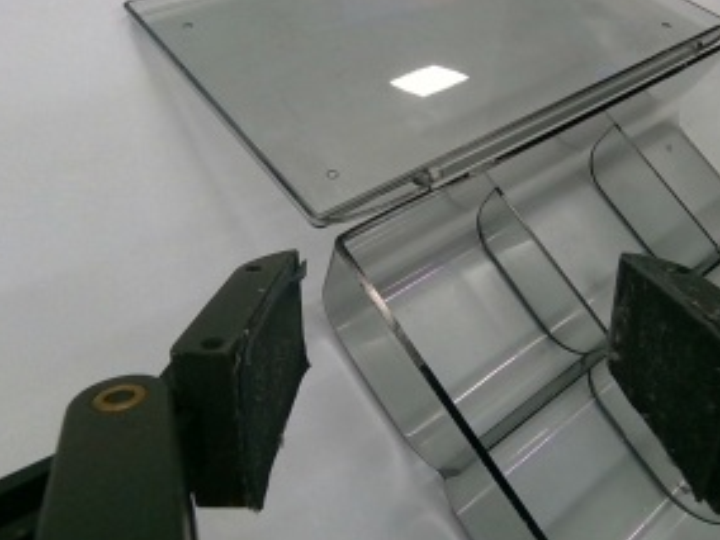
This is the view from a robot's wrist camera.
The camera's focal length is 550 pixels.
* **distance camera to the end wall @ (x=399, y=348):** 4.9 in
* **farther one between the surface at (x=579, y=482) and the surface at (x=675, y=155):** the surface at (x=675, y=155)
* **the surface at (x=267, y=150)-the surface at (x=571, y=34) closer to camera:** the surface at (x=267, y=150)
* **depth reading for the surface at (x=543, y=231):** 7.6 in
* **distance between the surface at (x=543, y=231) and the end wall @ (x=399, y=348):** 3.7 in
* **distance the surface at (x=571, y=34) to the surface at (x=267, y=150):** 6.0 in
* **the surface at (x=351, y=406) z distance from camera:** 6.2 in
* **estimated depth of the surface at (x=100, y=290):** 6.3 in
